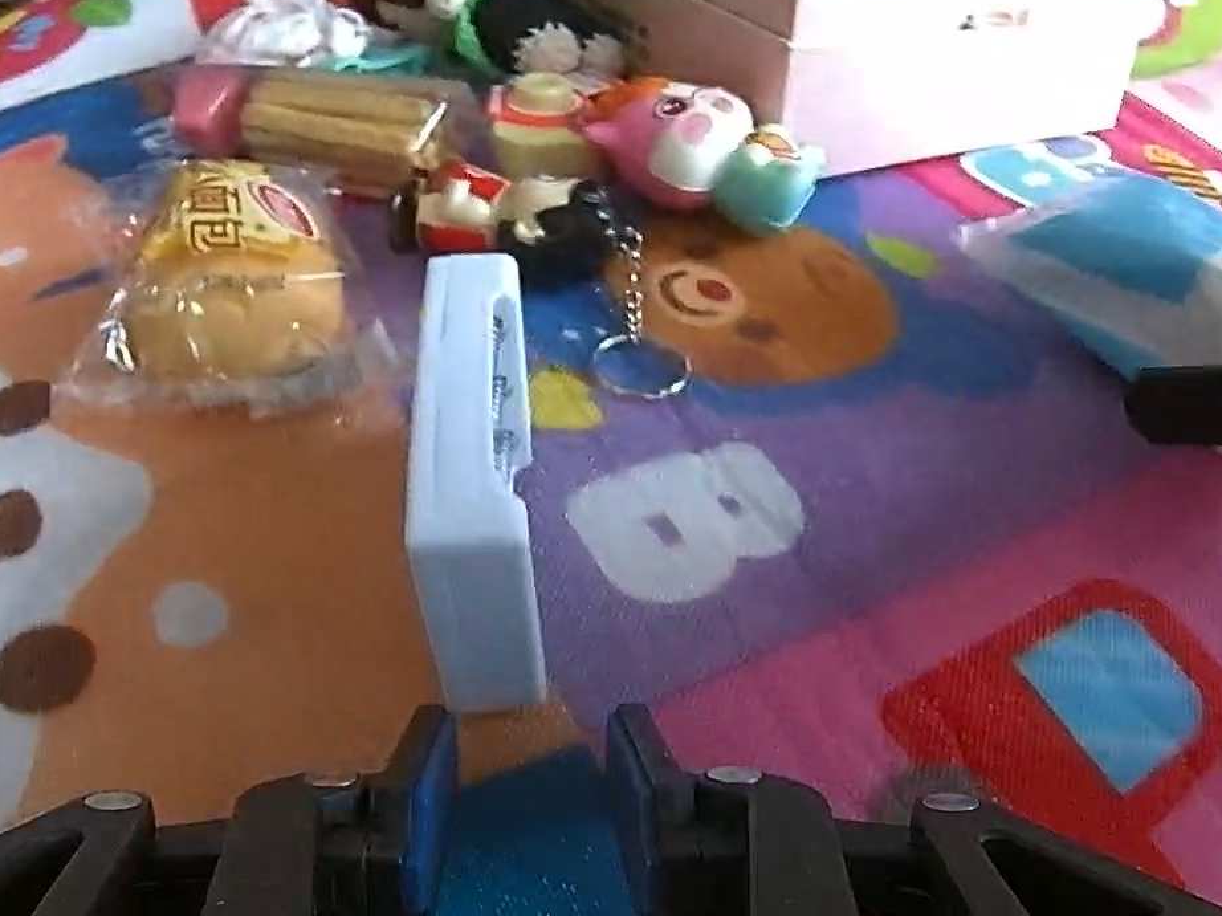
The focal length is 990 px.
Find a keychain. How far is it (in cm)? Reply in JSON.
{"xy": [513, 220], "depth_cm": 24.9}
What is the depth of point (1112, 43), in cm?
31.9
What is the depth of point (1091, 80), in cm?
32.9
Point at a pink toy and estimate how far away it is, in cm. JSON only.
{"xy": [659, 141], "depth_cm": 26.3}
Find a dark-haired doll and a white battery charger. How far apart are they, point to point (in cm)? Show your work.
Dark-haired doll: pixel (513, 21), depth ≈ 32.7 cm
White battery charger: pixel (473, 472), depth ≈ 14.8 cm
Offset across the image ≈ 16.7 cm
Depth offset = 32.7 - 14.8 = 17.9 cm
Distance = √(offset across the image² + depth offset²) = √(16.7² + 17.9²) = 24.5 cm
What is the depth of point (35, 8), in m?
0.450
